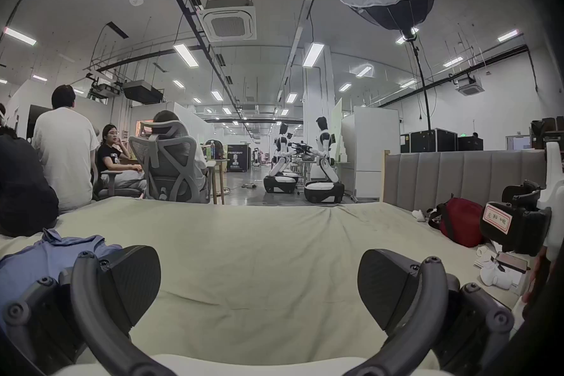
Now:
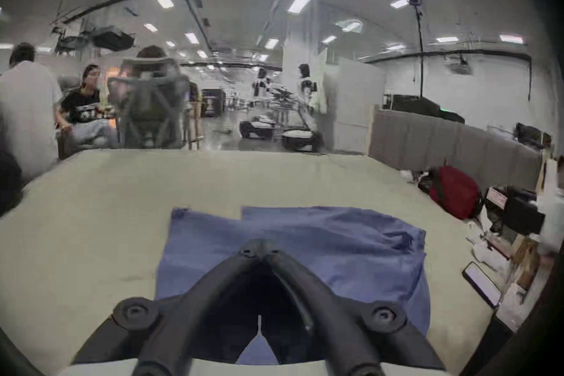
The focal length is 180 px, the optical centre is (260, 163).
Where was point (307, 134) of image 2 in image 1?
[328, 186]
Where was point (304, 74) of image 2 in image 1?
[322, 127]
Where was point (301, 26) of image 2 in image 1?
[317, 78]
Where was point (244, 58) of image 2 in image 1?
[267, 113]
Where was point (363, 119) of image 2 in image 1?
[383, 164]
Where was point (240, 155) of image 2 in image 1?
[257, 209]
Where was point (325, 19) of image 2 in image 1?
[338, 69]
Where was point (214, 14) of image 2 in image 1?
[236, 72]
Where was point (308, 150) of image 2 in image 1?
[330, 201]
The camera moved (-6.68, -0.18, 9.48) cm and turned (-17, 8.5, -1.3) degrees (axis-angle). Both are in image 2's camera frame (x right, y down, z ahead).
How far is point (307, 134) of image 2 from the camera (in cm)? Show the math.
Same point in image 1: (328, 186)
Lens distortion: small
With the camera's turn undone = (328, 186) rotated by (17, -8.5, 1.3) degrees = (299, 133)
Shift in x = 299 - 307 = -8 px, too small to triangulate
Depth by eye ≈ 297.1 cm
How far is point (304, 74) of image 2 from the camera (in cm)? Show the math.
Same point in image 1: (322, 127)
Lens distortion: too large to triangulate
Depth by eye ≈ 281.9 cm
